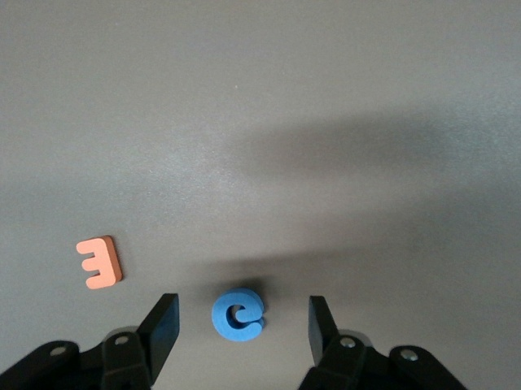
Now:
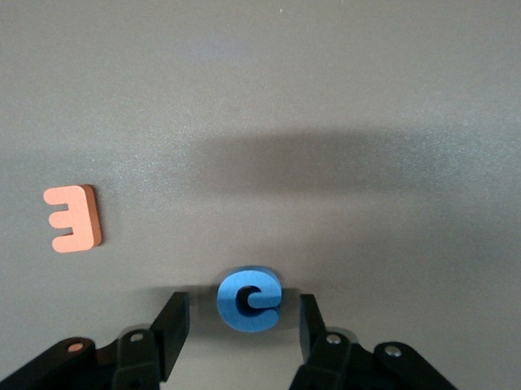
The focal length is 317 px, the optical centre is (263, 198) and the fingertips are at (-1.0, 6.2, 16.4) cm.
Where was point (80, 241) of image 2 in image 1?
[105, 279]
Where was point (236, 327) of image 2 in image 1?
[228, 337]
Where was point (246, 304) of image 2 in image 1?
[234, 319]
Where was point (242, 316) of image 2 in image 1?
[232, 328]
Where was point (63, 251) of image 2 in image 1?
[95, 288]
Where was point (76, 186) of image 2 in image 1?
[99, 238]
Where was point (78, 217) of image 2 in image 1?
[102, 261]
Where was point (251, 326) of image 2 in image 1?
[240, 336]
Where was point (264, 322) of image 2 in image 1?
[251, 333]
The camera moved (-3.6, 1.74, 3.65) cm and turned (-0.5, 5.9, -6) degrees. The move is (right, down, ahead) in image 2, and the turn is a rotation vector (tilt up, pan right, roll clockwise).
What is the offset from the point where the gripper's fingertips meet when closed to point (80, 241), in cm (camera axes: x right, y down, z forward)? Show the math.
Same point in image 1: (105, 279)
Lens distortion: small
Corrected for the turn = (105, 279) rotated by (0.5, -5.9, 6) degrees = (54, 261)
Shift in x = 54 - 80 = -26 px
Pixels from centre = 54 - 263 = -209 px
Depth = (focal length * move right - pixels from centre * move ahead) / shift = (317 * (-3.6) - (-209) * 3.65) / (-26) = (-1141.2 - (-762.85)) / (-26) = -378.35 / (-26) = 14.6 cm
Right of the camera = (x - centre x) * depth / focal length = (80 - 263) * 14.6 / 317 = -8.4 cm
Down from the camera = (y - centre y) * depth / focal length = (241 - 198) * 14.6 / 317 = 2.0 cm
Offset = (right, down, depth) - fingertips = (-8.4, 2.0, 14.6) - (-1.0, 6.2, 16.4) = (-7.4, -4.2, -1.8) cm
Between the fingers? no
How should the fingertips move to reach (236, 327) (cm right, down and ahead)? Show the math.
Same point in image 1: (228, 337)
Lens distortion: small
Corrected for the turn = (228, 337) rotated by (0.5, -5.9, 6) degrees = (180, 330)
Shift in x = 180 - 236 = -56 px
Pixels from centre = 180 - 263 = -83 px
Depth = (focal length * move right - pixels from centre * move ahead) / shift = (317 * (-3.6) - (-83) * 3.65) / (-56) = (-1141.2 - (-302.95)) / (-56) = -838.25 / (-56) = 15.0 cm
Right of the camera = (x - centre x) * depth / focal length = (236 - 263) * 15.0 / 317 = -1.3 cm
Down from the camera = (y - centre y) * depth / focal length = (327 - 198) * 15.0 / 317 = 6.1 cm
Offset = (right, down, depth) - fingertips = (-1.3, 6.1, 15.0) - (-1.0, 6.2, 16.4) = (-0.3, -0.1, -1.4) cm
Between the fingers? yes
